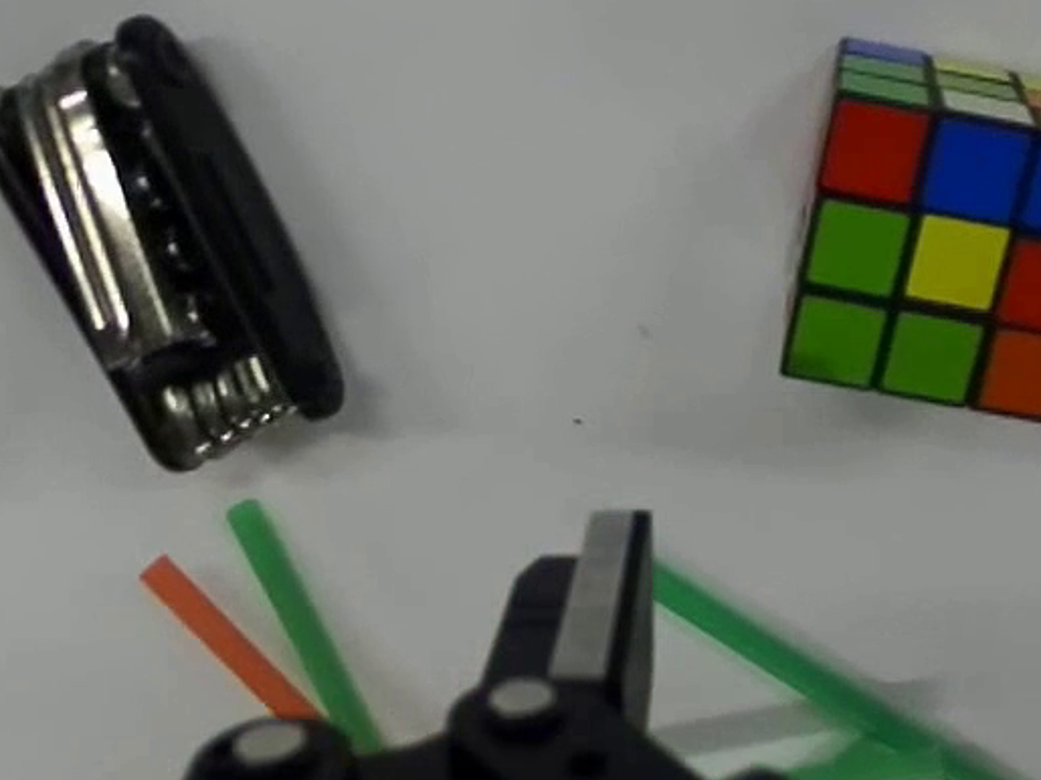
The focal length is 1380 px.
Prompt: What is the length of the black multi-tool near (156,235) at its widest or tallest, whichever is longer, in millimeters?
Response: Somewhere around 85 millimeters.

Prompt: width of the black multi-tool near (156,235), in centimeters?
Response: Looks like 5 centimeters.

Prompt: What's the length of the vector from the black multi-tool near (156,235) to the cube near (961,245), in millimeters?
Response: Straight line: 162 millimeters.

